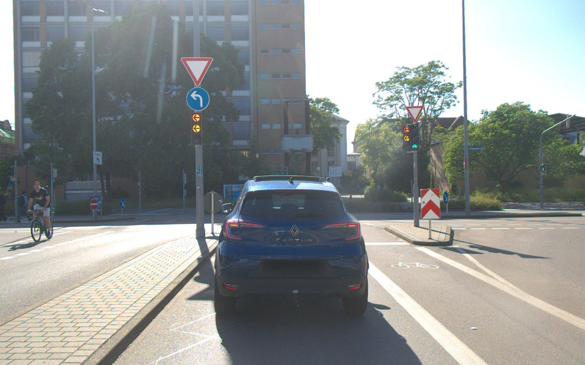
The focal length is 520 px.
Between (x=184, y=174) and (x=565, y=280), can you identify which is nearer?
(x=565, y=280)

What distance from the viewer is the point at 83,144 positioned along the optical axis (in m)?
48.4

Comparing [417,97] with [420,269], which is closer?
[420,269]

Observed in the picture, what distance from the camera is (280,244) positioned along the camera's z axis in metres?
5.66

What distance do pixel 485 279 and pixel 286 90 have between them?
7276cm

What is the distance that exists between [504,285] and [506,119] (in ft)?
129

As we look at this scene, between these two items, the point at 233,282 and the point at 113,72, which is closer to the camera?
the point at 233,282

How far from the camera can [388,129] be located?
72.7m

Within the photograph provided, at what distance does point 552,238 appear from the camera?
1419cm

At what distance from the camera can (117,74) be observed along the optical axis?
49.4 meters

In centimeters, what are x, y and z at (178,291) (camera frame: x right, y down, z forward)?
(-157, 144, 726)

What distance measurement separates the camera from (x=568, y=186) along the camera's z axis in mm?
45877

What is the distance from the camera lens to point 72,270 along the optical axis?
31.6 feet

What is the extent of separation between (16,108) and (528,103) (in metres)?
69.3

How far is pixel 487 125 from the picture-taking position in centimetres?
4416

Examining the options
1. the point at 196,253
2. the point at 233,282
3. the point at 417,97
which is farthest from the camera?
the point at 417,97

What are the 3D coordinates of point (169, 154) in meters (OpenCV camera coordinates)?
(-12.02, -2.58, 51.45)

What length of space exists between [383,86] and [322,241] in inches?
2607

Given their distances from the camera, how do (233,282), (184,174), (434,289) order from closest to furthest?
1. (233,282)
2. (434,289)
3. (184,174)

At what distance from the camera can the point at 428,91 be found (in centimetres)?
6455

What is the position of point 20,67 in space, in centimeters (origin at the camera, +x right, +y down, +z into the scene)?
(-4030, -1624, 7767)

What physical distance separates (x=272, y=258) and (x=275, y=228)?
0.99ft

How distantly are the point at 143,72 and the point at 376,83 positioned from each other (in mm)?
31328
